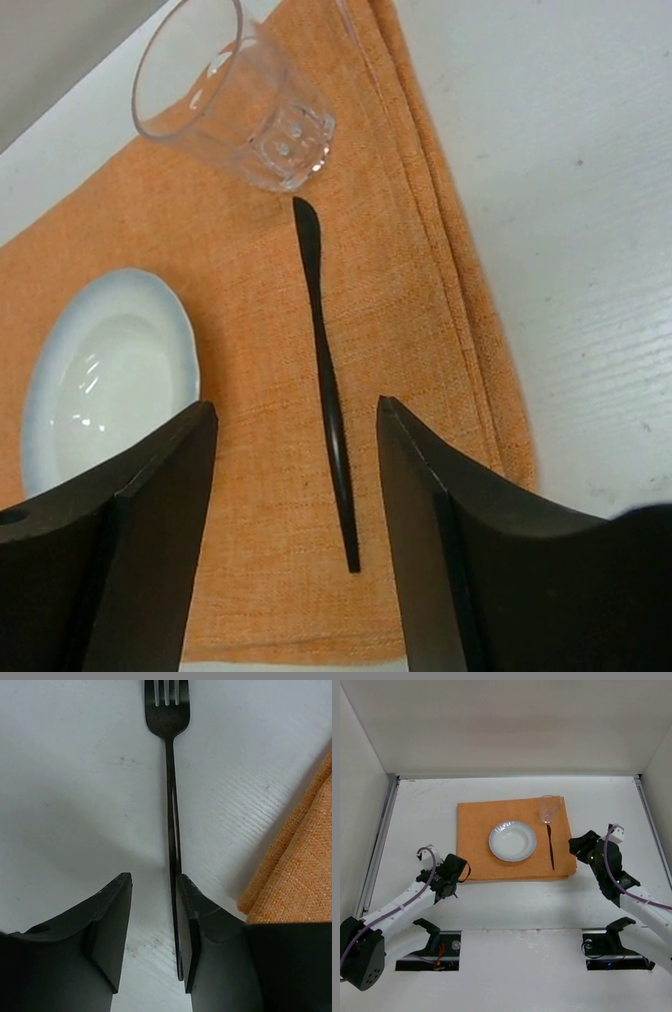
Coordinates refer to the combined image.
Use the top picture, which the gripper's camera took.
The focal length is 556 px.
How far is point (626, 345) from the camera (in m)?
0.22
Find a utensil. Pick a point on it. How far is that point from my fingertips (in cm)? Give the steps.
Where the fingertips would meet: pixel (295, 411), depth: about 14.9 cm
Utensil: pixel (325, 365), depth: about 29.0 cm
Forward = object depth - fingertip depth = 29.0 - 14.9 = 14.1 cm
Right of the fingertips: about 1.1 cm
Down from the fingertips: about -0.6 cm
Distance = sqrt(forward^2 + right^2 + down^2) = sqrt(14.1^2 + 1.1^2 + (-0.6)^2) = 14.2 cm
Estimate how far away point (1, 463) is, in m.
0.46
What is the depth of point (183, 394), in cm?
30.8
